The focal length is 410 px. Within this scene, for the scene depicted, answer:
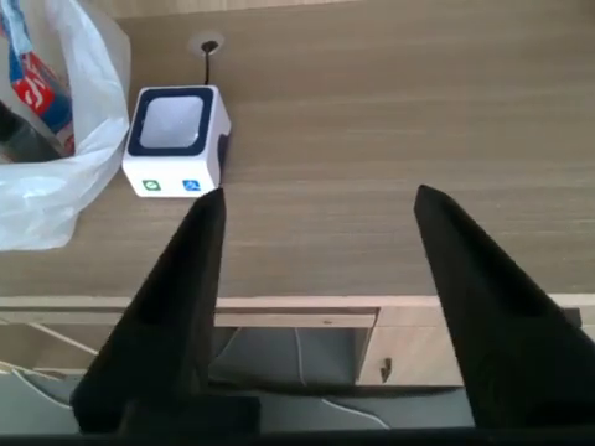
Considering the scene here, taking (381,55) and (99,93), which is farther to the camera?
(381,55)

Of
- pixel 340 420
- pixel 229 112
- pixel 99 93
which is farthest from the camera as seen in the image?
pixel 340 420

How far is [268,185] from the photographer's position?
462 millimetres

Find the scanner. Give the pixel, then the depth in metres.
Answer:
[176,141], 0.425 metres

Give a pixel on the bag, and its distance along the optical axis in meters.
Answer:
(3, 148), 0.395 meters

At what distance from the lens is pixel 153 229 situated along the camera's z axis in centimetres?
43.9

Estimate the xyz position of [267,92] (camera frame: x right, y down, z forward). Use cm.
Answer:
(-4.0, -17.6, 54.2)

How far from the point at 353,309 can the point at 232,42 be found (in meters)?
0.428

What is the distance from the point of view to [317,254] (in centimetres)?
41.4

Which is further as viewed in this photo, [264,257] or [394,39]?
[394,39]

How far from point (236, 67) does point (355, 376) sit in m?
0.767

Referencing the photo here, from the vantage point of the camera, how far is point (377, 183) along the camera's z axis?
455 millimetres

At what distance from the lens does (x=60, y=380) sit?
1.051 meters

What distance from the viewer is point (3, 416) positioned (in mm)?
1014

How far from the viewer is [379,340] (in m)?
0.584

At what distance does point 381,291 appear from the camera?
0.392 m

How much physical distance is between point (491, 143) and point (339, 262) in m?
0.238

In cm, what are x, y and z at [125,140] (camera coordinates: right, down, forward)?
(-18.0, -8.7, 42.1)

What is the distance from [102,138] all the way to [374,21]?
44.5 centimetres
